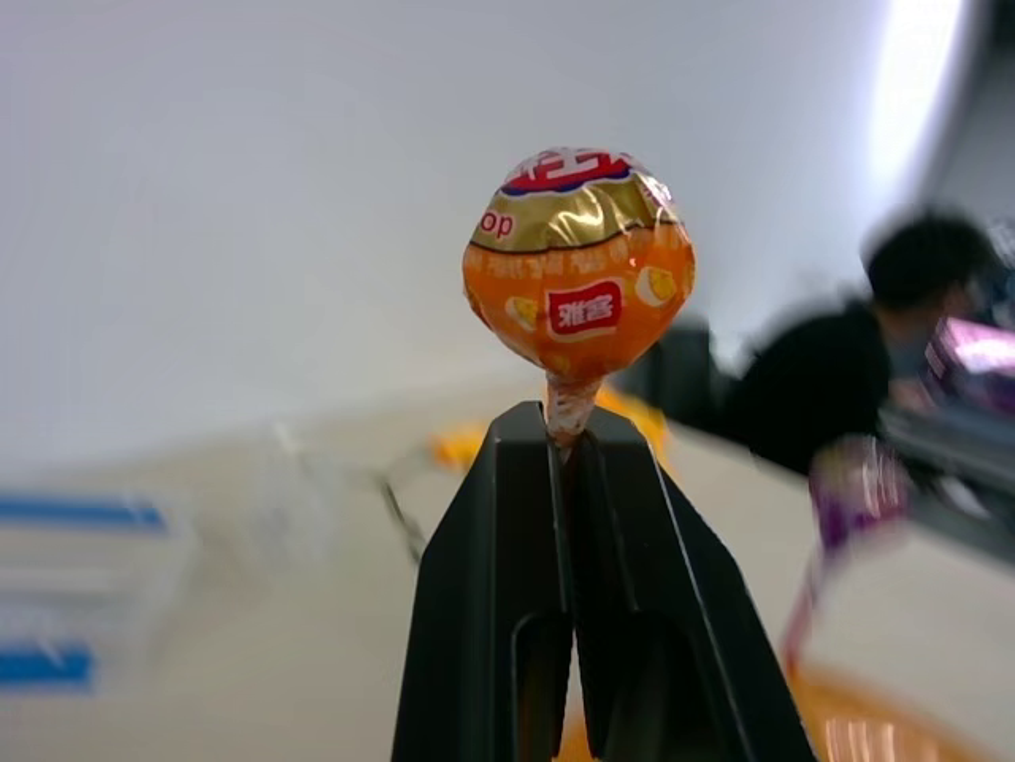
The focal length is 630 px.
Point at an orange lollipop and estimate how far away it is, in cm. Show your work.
Pixel: (579, 254)
Edges: (509, 347), (650, 175)
Size in pixels = √((650 − 509)² + (347 − 175)²) = 222 px
True size ≈ 2.9 cm
Distance = focal length × true size / size in pixels = 630 × 2.9 / 222 = 8.2 cm
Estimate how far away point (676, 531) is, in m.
0.068
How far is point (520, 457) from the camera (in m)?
0.079
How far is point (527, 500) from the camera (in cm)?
7.2
